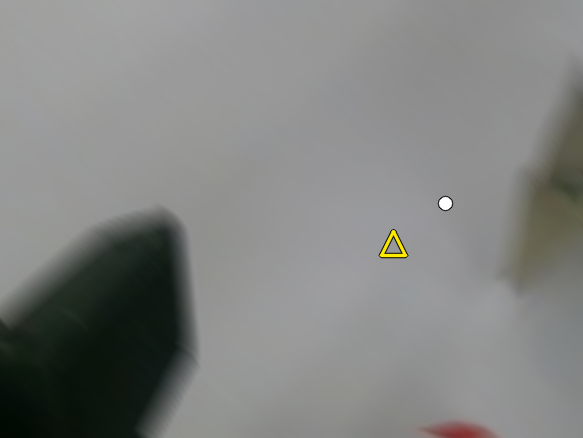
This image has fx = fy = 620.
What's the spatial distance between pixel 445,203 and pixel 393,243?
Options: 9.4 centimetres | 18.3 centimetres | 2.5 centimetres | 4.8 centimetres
2.5 centimetres
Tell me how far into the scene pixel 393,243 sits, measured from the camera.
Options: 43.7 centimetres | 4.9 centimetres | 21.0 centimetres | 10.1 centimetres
21.0 centimetres
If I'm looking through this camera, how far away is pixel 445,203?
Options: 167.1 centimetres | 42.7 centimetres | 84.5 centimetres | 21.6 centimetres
21.6 centimetres
